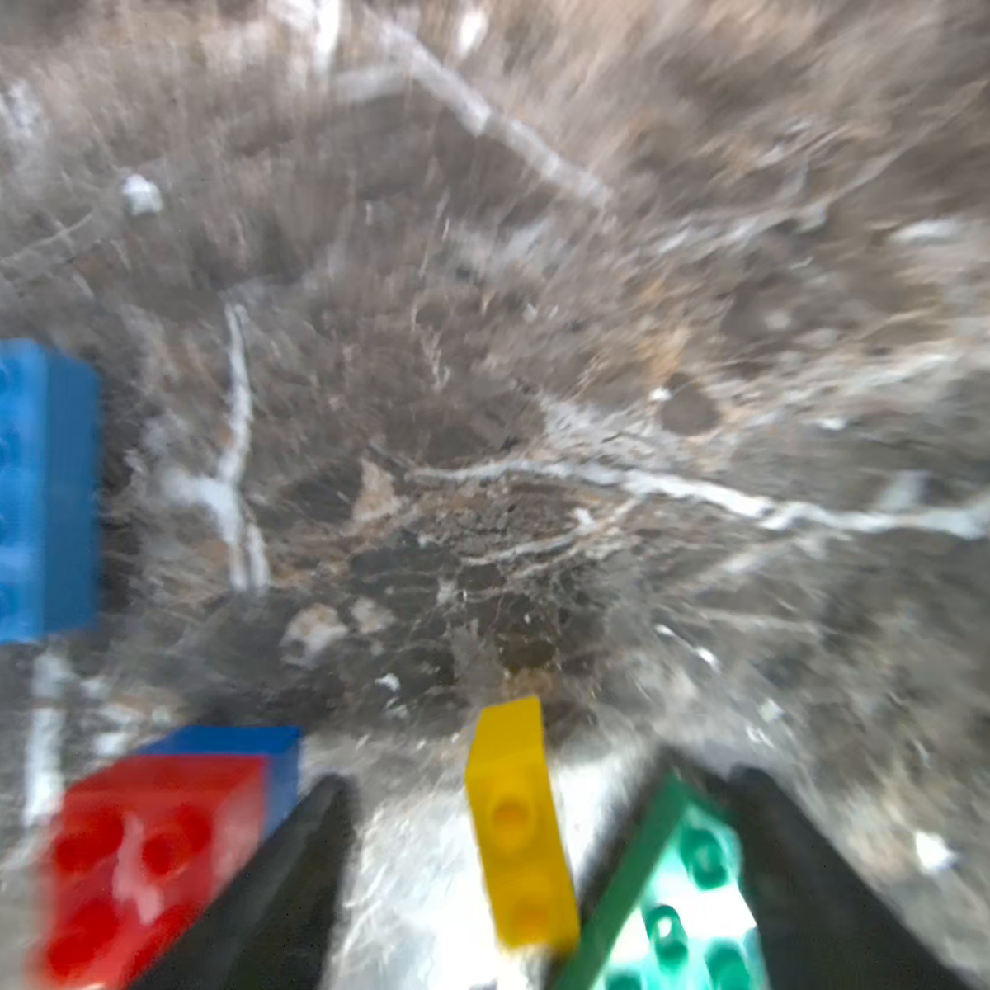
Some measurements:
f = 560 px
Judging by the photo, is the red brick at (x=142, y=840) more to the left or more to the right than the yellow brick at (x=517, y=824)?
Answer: left
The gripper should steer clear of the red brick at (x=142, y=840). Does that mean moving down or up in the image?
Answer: up
